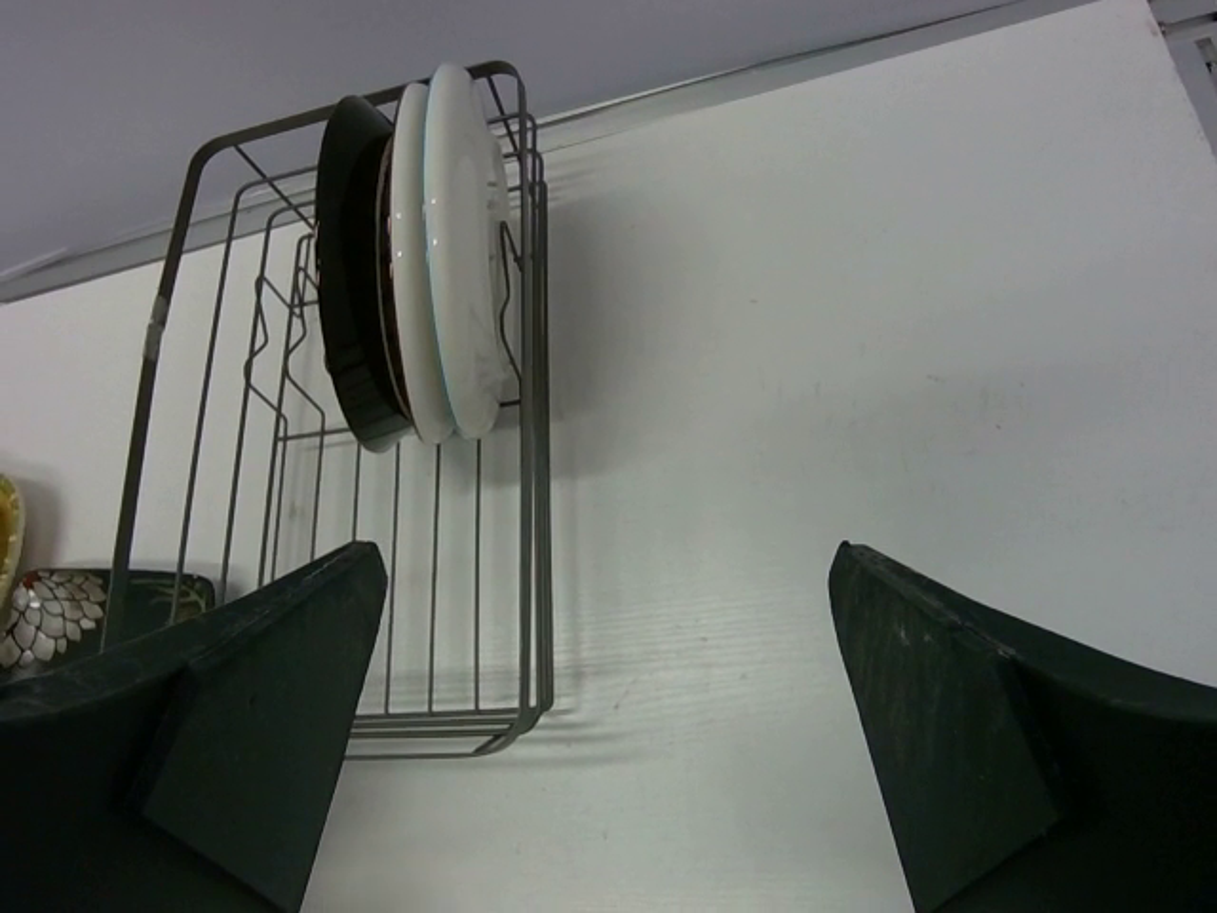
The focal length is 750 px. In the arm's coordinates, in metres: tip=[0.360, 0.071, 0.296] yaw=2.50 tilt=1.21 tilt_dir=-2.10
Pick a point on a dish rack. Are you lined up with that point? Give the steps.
Dish rack: pixel (463, 664)
Going straight down, the gripper lands at: (757, 658)
Offset right in the image ~ -0.179 m
Offset up in the image ~ 0.000 m
Image right, in the arm's axes = (cos(yaw), sin(yaw)) = (cos(2.50), sin(2.50)) = (-0.801, 0.598)
Image up, in the arm's axes = (-sin(yaw), cos(yaw)) = (-0.598, -0.801)
Move = offset right * image right + offset up * image up = -0.179 * (-0.801, 0.598) + 0.000 * (-0.598, -0.801) = (0.143, -0.107) m
Goal = tip + move = (0.360, 0.071) + (0.143, -0.107) = (0.503, -0.036) m
Length of the move = sqrt(0.143**2 + (-0.107)**2) = 0.179 m
Lined up (within 0.02 m)? 0.179 >= 0.02, so no
